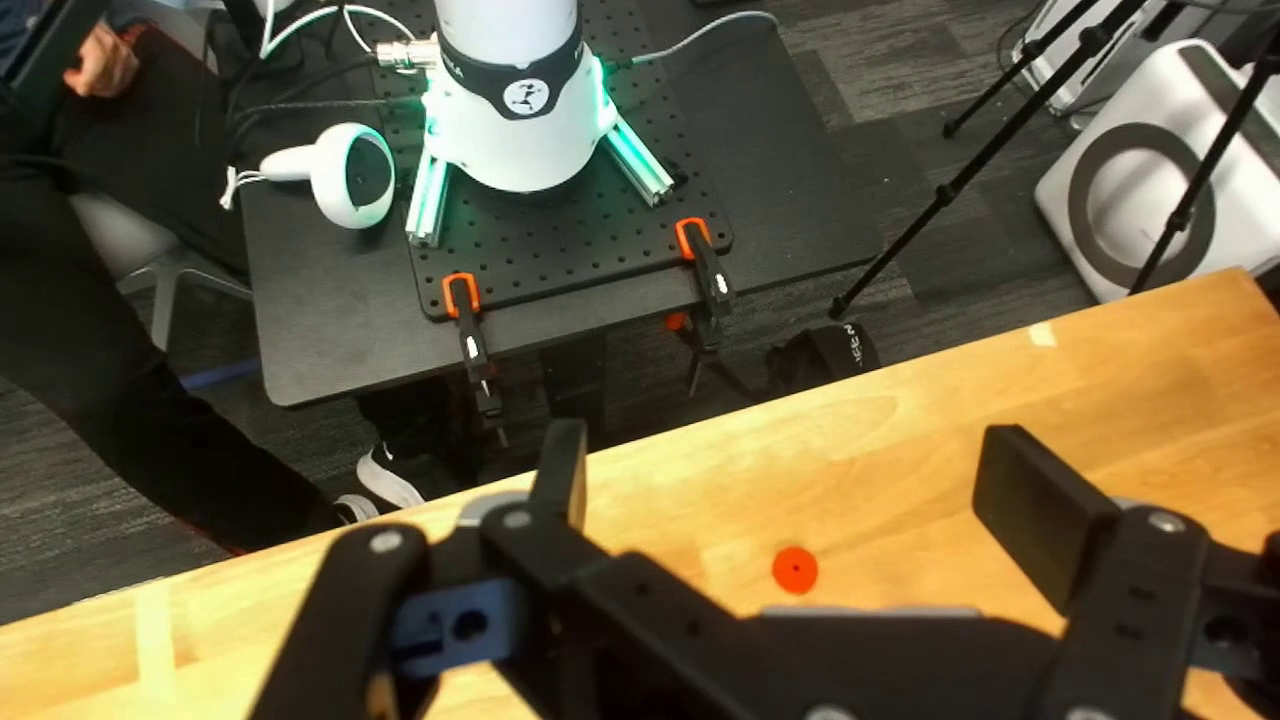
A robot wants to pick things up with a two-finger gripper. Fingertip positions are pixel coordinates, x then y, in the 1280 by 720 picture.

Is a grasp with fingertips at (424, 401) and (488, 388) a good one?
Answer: No

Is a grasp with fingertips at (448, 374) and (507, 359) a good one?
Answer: Yes

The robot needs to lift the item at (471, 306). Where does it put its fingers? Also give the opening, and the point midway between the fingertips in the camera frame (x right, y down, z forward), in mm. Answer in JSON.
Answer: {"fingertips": [[438, 342], [501, 323]], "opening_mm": 57, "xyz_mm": [-152, -29, 648]}

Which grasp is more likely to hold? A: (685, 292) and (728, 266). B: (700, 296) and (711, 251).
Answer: A

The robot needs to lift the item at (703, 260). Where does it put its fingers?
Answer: [[682, 280], [729, 267]]

